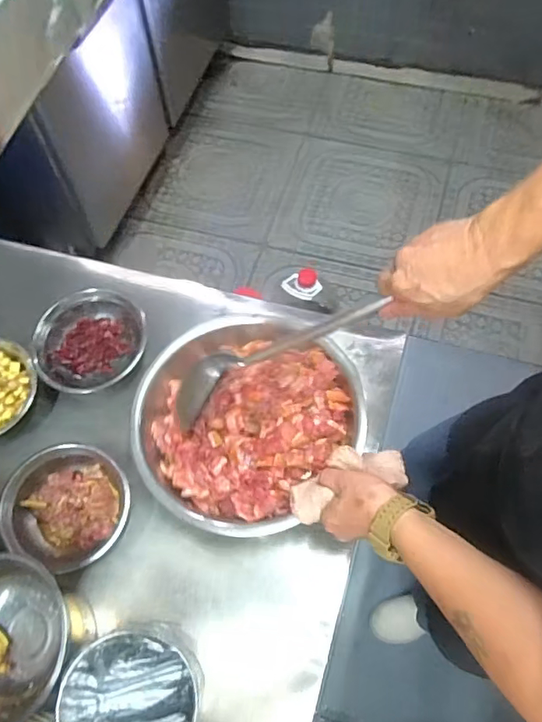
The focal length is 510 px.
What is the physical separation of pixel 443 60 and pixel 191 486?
2.281m

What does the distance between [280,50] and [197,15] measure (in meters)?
0.460

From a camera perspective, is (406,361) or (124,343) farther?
(406,361)

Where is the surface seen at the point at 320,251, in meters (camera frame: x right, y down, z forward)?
(0.188, -0.390, 2.039)

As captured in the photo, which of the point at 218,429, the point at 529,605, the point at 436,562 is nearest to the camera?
the point at 529,605

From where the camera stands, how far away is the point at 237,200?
2154mm

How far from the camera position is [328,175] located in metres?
2.202

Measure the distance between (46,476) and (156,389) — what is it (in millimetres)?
208

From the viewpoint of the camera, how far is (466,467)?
64.0cm

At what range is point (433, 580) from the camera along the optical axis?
0.464 m

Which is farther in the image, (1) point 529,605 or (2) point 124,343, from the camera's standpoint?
(2) point 124,343

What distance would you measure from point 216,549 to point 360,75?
237.3cm

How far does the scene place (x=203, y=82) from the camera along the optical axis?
2498 mm

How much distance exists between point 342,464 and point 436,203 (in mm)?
1815

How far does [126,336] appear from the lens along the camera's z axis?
868 millimetres

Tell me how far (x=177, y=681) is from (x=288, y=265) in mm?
1660

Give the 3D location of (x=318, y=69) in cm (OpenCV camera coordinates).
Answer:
(21.5, -130.2, 258.9)

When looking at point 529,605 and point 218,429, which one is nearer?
point 529,605

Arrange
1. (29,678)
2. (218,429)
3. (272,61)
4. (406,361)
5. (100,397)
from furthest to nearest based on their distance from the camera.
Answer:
1. (272,61)
2. (406,361)
3. (100,397)
4. (218,429)
5. (29,678)

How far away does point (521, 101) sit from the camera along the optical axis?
7.646 ft

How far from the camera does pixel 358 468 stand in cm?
61.5

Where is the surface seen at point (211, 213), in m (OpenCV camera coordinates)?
(-0.237, -0.550, 2.119)

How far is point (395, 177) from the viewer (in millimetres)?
2181
